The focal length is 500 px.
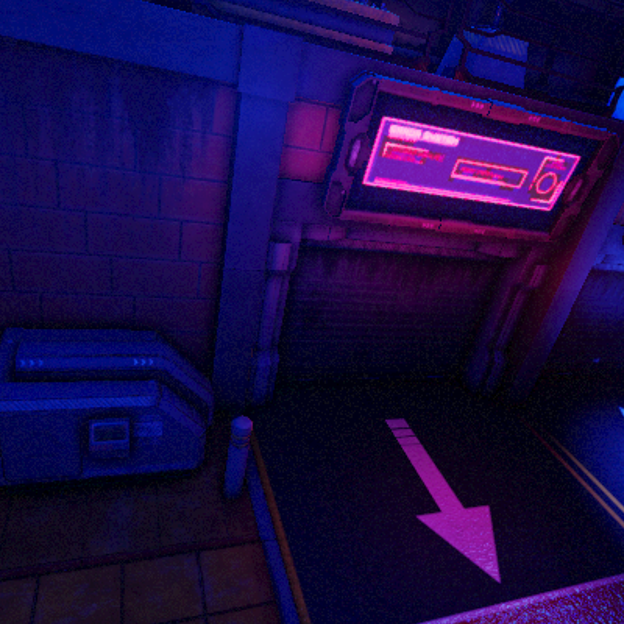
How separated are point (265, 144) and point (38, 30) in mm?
2176

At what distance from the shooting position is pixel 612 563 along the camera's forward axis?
19.6ft

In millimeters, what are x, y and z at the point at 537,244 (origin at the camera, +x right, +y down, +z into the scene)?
(3488, -1020, 7590)

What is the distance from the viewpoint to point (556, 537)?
6.22 metres

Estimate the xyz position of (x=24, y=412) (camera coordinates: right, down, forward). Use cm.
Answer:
(-265, 95, 473)

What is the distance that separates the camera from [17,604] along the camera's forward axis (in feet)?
14.1

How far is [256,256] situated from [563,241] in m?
4.90

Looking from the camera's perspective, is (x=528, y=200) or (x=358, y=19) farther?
(x=528, y=200)

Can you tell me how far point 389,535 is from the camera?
5814 millimetres

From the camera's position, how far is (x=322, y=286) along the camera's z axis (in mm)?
7643

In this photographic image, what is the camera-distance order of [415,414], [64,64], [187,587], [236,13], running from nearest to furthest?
[187,587] → [64,64] → [236,13] → [415,414]

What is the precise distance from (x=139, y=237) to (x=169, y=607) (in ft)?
12.8

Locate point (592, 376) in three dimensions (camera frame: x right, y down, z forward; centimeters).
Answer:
(617, 145, 1057)

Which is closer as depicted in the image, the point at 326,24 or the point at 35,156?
the point at 35,156

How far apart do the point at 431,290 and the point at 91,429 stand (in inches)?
218

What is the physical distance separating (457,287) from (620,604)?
16.3ft

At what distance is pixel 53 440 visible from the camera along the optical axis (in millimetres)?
4958

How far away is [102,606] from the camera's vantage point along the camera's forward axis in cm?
438

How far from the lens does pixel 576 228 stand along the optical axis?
7.58 meters

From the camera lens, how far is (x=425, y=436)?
7.67 m

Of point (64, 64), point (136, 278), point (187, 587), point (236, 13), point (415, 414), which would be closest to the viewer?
point (187, 587)

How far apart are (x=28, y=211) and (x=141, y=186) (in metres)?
1.16

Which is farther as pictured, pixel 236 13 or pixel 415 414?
pixel 415 414
